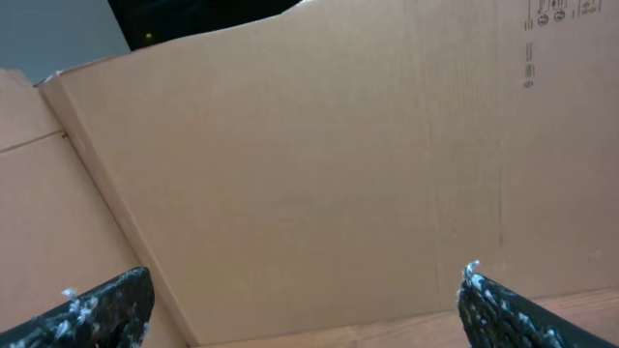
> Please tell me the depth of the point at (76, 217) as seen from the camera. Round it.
around 68 centimetres
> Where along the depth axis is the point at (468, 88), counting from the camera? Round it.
around 57 centimetres
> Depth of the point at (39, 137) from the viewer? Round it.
around 63 centimetres
